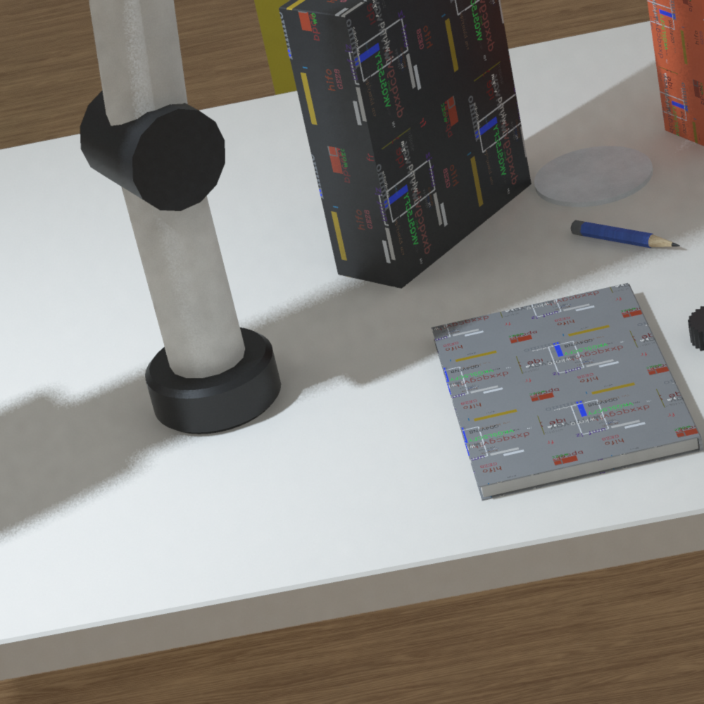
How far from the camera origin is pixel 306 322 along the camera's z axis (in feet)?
5.454

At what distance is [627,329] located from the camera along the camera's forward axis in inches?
61.02

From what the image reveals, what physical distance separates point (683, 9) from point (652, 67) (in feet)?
0.633

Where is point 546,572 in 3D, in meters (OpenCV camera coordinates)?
(0.116, 0.131, 1.396)

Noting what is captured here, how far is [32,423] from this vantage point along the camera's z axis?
5.299 ft

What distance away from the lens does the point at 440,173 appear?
1686 mm

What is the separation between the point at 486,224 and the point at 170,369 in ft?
0.969

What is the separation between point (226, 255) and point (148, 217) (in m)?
0.282

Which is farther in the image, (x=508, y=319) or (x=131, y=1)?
(x=508, y=319)

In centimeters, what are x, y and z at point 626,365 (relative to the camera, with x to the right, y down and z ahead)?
(17.7, 0.8, 151.2)

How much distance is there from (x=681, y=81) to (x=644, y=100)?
103 mm

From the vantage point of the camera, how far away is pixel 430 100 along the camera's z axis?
1.661 metres

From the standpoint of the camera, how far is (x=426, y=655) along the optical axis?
2.460 m

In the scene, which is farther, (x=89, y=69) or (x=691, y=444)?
(x=89, y=69)

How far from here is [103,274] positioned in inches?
70.37

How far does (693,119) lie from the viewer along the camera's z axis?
69.82 inches
